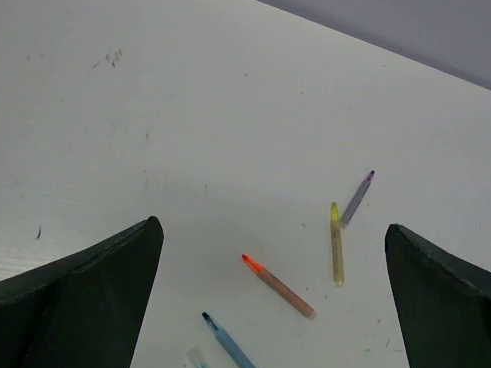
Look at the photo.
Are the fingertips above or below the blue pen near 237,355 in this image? above
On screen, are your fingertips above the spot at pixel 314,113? no
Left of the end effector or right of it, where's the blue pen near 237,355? left
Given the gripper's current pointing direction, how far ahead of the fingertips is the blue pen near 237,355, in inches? 1.4
